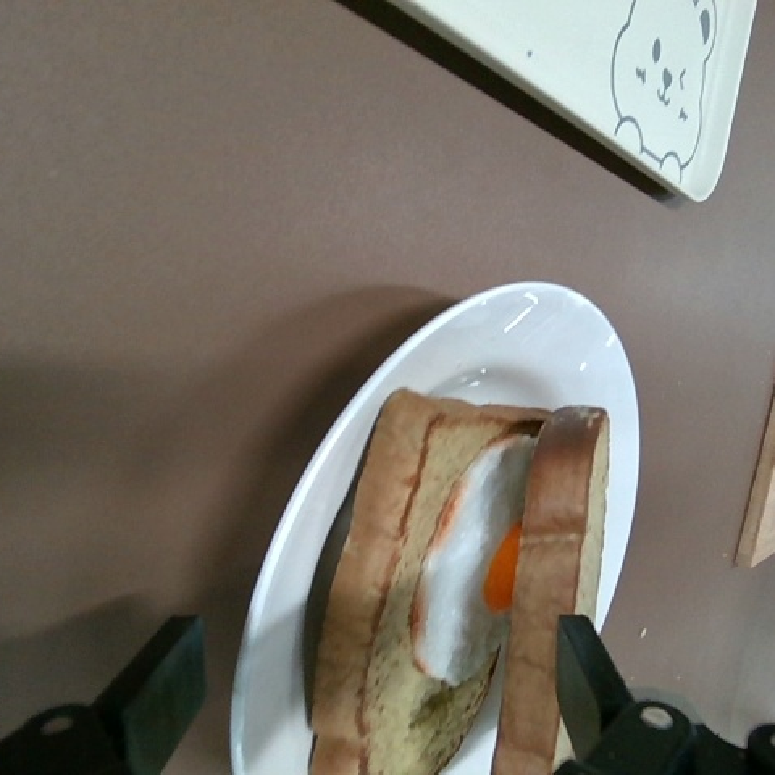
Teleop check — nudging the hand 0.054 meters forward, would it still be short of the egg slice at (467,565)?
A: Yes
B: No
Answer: B
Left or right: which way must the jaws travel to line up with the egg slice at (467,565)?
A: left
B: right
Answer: B
